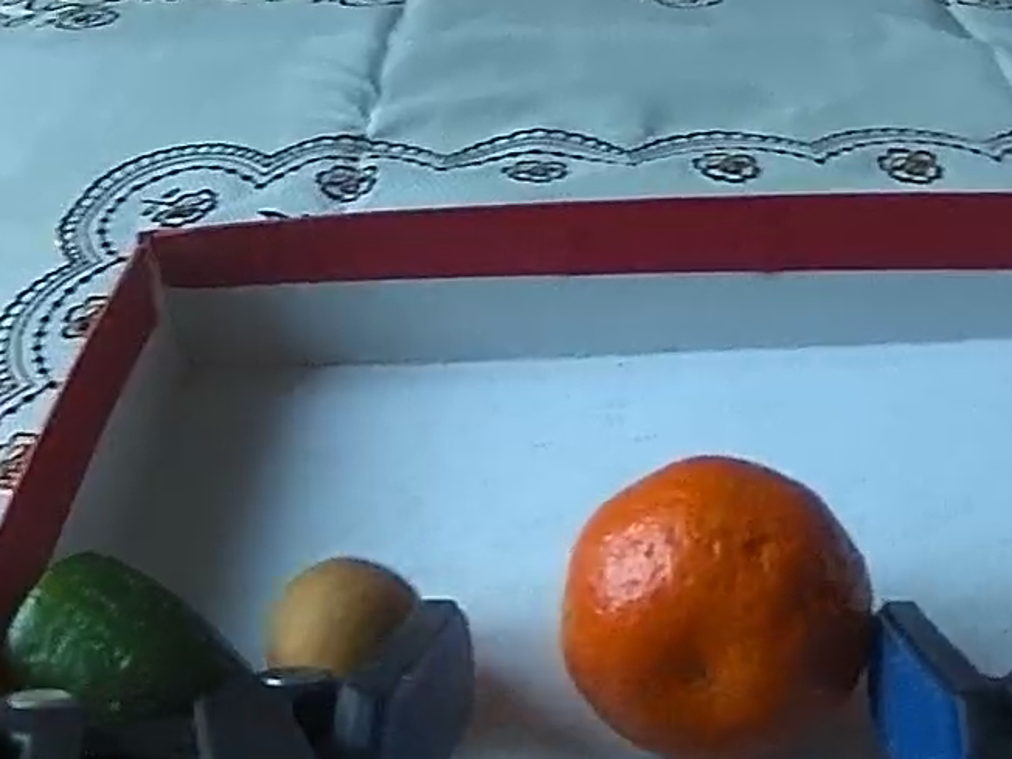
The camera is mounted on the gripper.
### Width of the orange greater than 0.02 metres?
Yes.

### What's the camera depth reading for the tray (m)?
Around 0.234 metres.

